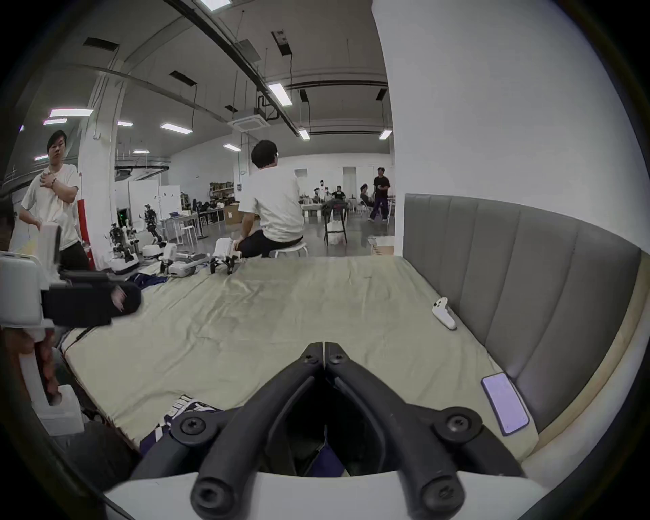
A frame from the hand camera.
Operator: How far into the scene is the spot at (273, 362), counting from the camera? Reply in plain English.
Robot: The spot at (273, 362) sits about 0.421 m away.
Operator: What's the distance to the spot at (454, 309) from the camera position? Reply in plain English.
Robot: Close to 0.551 m.
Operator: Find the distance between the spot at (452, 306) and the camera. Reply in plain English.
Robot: The spot at (452, 306) sits about 0.566 m away.
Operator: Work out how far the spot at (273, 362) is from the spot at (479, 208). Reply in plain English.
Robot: Best guess: 0.687 m.
